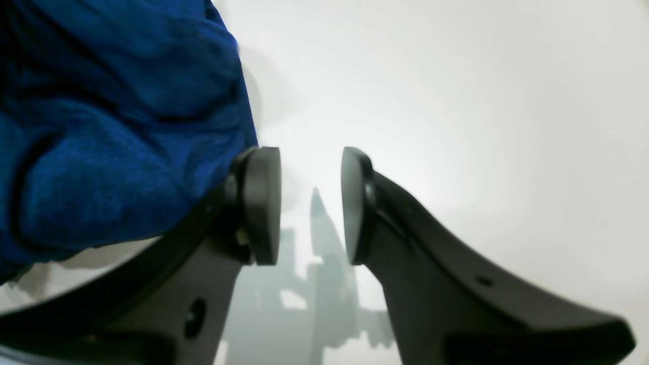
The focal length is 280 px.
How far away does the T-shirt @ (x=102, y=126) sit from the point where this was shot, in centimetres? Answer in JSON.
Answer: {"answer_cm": 14.6}
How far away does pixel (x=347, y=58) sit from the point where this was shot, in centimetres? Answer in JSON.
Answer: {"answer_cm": 19.5}
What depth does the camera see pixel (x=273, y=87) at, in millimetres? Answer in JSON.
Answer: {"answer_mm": 195}
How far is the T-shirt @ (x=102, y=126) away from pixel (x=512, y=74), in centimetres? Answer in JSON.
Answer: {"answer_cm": 25.3}
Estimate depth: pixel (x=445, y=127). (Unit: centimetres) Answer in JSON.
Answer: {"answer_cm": 18.6}
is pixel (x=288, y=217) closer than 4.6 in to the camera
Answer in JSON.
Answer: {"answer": false}
